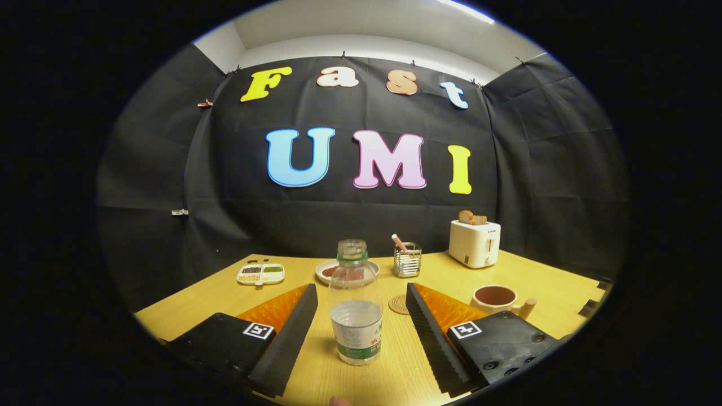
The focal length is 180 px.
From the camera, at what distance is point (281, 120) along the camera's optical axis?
0.672m

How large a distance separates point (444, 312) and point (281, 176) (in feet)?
2.449

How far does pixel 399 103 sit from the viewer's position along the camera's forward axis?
78.9 cm

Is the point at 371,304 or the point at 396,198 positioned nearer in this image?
the point at 371,304

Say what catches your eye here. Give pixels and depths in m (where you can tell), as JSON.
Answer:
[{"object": "white plate", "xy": [320, 276], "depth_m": 0.475}, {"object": "wire holder", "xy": [407, 260]}, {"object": "brown cup", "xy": [494, 299]}, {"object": "small divided tray", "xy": [260, 274], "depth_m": 0.436}, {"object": "white toaster", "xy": [474, 243], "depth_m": 0.524}, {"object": "clear plastic bottle", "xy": [356, 304]}]

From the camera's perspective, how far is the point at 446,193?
847mm

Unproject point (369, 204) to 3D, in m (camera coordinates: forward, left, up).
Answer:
(0.759, -0.013, 0.028)

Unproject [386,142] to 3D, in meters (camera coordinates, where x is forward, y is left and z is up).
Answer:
(0.775, -0.090, 0.346)

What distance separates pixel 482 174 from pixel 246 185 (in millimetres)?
1214

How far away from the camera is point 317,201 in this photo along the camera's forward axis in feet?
2.354

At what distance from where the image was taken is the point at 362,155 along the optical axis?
29.39 inches

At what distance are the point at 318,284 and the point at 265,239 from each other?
0.397 metres

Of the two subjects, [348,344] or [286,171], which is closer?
[348,344]

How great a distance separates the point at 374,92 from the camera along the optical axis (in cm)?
75.9

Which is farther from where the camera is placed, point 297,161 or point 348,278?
point 297,161

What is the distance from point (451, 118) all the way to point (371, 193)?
2.341 feet

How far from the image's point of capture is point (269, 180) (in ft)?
2.218

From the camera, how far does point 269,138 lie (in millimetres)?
661
